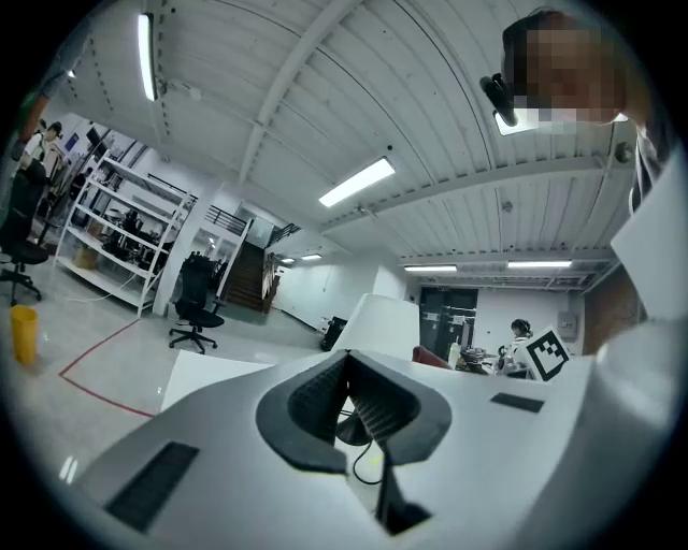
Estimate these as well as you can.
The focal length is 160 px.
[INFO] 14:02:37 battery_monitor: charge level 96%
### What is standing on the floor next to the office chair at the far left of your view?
A yellow bin

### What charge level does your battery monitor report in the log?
96%

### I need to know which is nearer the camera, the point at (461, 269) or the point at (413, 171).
The point at (413, 171), I think.

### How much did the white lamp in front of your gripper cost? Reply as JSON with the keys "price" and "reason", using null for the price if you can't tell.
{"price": null, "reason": "The photo doesn't show what the lamp cost."}

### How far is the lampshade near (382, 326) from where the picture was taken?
Somewhere near 1 ft.

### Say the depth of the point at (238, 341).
Its depth is about 8 ft.

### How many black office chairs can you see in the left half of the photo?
Two

